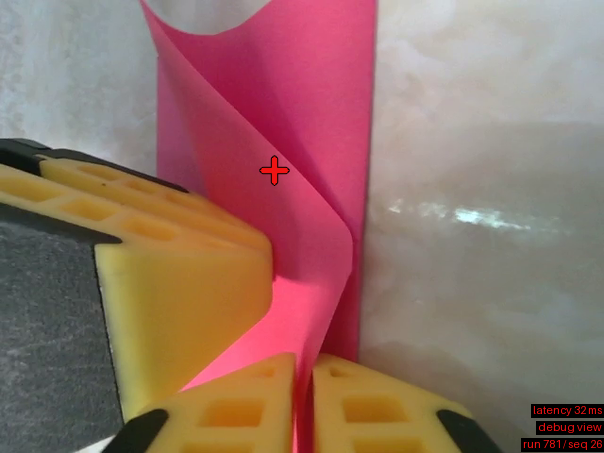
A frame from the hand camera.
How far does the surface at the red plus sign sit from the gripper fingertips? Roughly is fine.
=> 52 millimeters
